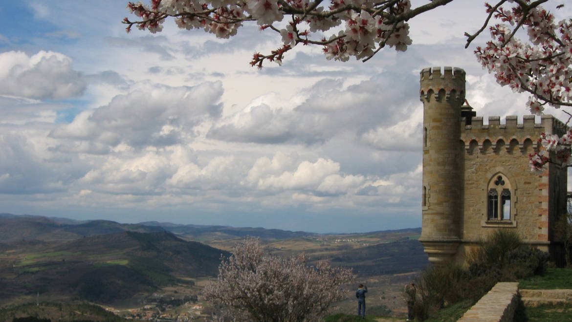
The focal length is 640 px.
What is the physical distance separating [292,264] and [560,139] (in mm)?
22016

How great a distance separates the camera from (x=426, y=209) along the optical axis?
95.2 ft

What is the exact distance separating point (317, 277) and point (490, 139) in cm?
1051

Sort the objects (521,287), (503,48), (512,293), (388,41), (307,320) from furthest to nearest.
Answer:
(307,320), (521,287), (512,293), (503,48), (388,41)

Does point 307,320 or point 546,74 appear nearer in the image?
point 546,74

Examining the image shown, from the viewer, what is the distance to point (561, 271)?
24.3 m

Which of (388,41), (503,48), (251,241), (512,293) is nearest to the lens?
(388,41)

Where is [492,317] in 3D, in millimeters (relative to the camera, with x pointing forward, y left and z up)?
(11477, -3732, -2827)

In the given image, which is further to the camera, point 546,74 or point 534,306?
point 534,306

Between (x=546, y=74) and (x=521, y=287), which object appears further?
(x=521, y=287)

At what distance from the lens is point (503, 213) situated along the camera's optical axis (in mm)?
28531

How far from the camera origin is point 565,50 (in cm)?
945

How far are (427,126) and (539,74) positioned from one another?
19283 mm

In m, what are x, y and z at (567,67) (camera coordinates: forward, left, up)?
(9.80, -4.35, 1.45)

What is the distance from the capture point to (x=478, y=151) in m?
28.8

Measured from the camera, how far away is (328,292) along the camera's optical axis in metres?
30.8

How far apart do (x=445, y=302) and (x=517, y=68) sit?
46.1 ft

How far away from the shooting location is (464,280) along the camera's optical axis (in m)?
22.2

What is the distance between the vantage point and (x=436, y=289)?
73.7 ft

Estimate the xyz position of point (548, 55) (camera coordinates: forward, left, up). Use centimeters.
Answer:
(998, -412, 165)

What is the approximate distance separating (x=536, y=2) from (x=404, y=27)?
89.8 inches

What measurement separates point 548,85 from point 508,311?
5518 millimetres

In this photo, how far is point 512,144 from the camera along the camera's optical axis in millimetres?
28391
